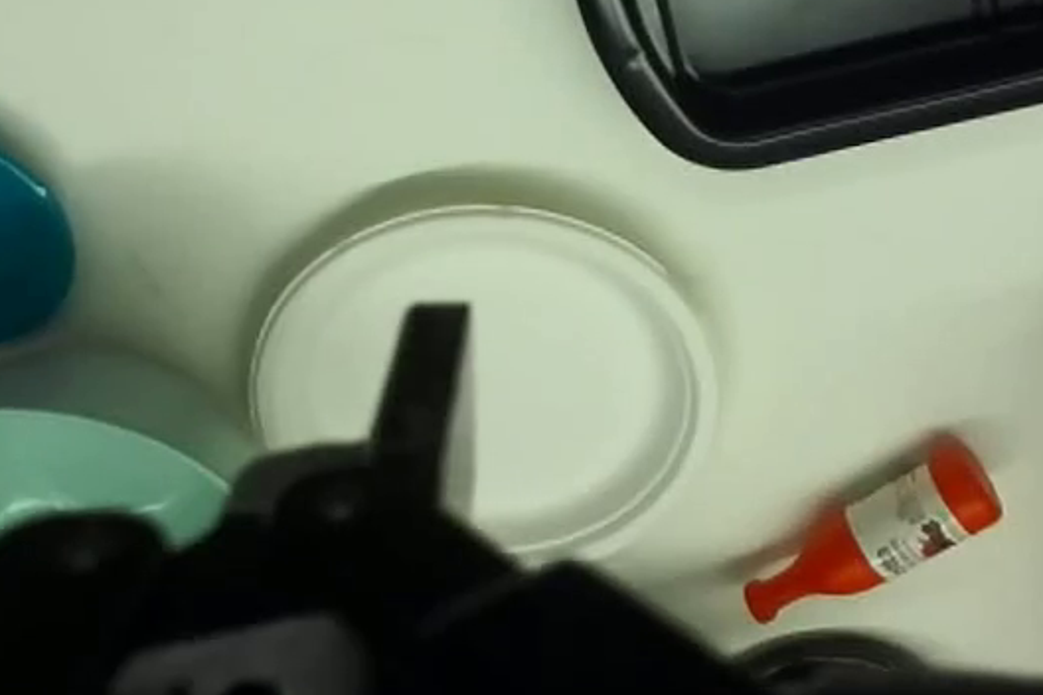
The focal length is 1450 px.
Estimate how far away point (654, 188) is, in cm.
51.7
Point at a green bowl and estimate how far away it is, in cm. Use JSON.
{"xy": [103, 405], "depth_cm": 47.1}
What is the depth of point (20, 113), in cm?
49.6
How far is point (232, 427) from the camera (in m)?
0.53
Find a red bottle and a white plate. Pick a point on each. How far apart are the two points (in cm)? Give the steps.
Red bottle: at (893, 528), depth ≈ 56.3 cm
White plate: at (585, 439), depth ≈ 56.8 cm
Difference in the image plane ≈ 12.4 cm
Depth difference = 56.8 − 56.3 = 0.5 cm
Straight-line distance = √(difference in the image plane² + depth difference²) = √(12.4² + 0.5²) = 12.4 cm
